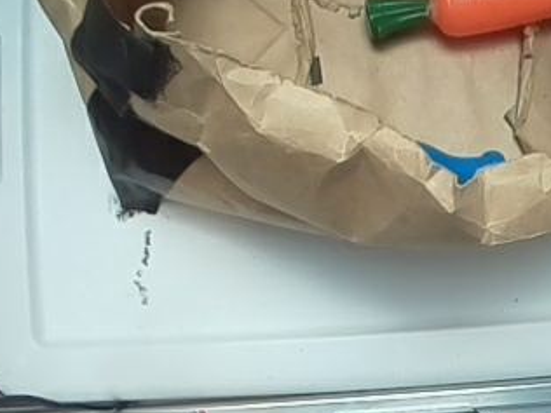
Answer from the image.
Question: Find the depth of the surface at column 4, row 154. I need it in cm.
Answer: About 30.0 cm

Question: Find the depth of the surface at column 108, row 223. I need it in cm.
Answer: About 29.0 cm

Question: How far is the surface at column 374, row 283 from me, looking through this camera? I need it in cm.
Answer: About 27.2 cm

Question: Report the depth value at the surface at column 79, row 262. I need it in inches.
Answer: About 11.4 in

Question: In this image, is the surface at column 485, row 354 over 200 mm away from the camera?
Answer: Yes

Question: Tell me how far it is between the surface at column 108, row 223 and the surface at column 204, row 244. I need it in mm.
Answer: About 49 mm

